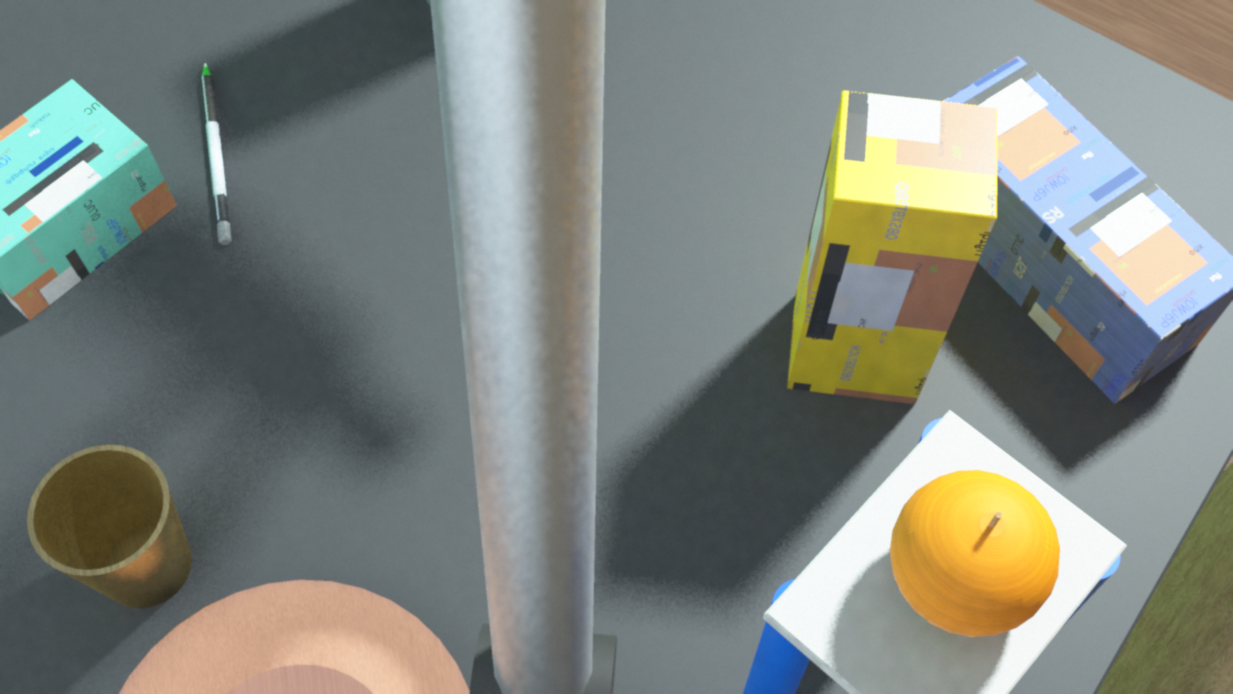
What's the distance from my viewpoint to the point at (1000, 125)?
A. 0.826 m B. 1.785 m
A
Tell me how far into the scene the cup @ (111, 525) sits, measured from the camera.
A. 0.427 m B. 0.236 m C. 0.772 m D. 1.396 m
C
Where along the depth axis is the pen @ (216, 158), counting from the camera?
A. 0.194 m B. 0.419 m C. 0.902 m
C
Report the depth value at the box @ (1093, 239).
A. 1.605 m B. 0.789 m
B
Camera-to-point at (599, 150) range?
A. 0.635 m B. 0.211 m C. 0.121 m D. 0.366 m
D
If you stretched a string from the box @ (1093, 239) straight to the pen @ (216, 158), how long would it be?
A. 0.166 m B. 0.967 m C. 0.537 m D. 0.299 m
C
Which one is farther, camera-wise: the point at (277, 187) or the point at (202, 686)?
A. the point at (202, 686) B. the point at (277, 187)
B
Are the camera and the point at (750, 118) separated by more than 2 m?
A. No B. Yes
A
